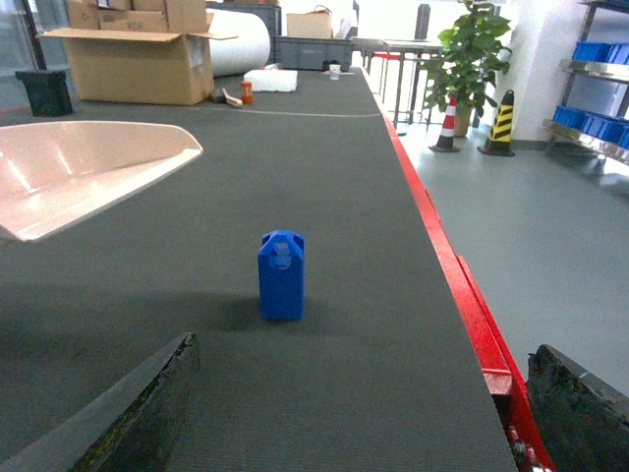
- Quick check: fingertips to the tray seen at (80, 172), along the approach axis, how far? (in cm)
= 31.4
- The tray seen at (80, 172) — left of the gripper or not?
= yes
